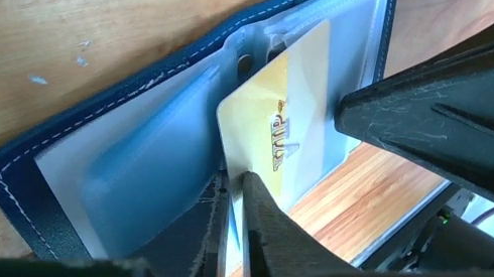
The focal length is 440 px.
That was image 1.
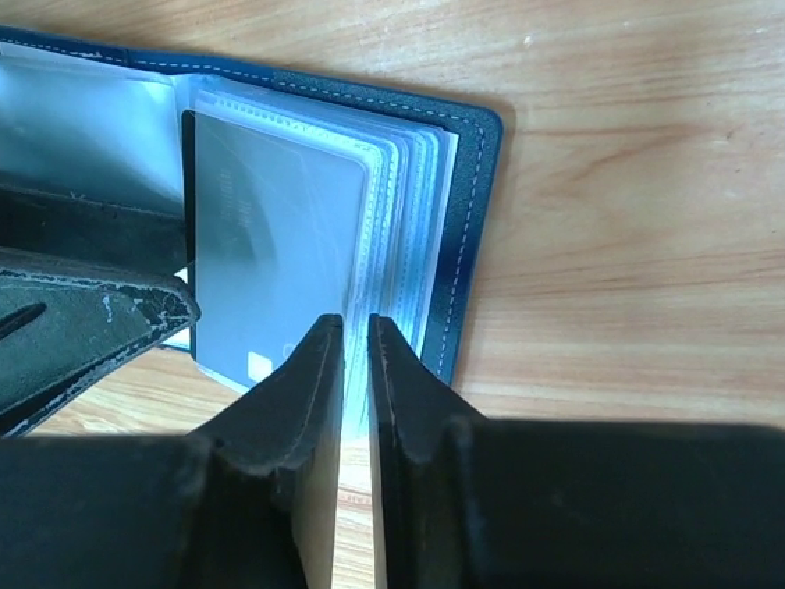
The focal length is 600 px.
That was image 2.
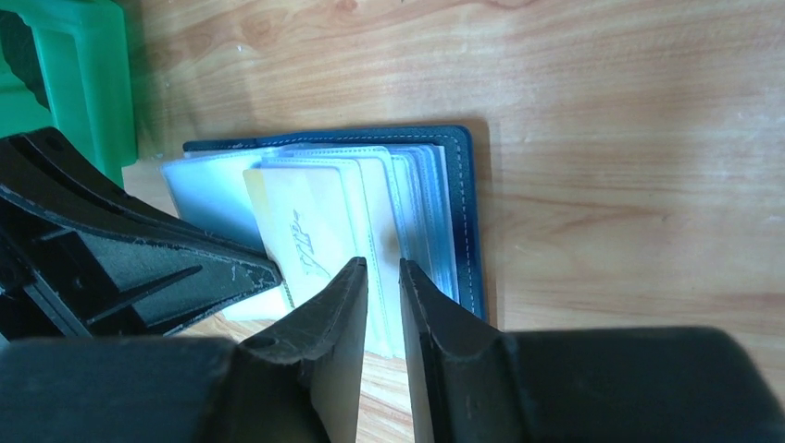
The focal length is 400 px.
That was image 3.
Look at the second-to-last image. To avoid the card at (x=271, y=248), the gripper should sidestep right.
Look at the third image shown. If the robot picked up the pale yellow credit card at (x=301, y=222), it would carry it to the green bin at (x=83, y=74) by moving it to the left in the frame.
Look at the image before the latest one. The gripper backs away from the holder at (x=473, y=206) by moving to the left.
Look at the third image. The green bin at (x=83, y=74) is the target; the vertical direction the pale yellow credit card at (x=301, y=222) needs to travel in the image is up.
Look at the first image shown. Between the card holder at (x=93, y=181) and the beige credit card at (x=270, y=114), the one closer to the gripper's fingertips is the beige credit card.
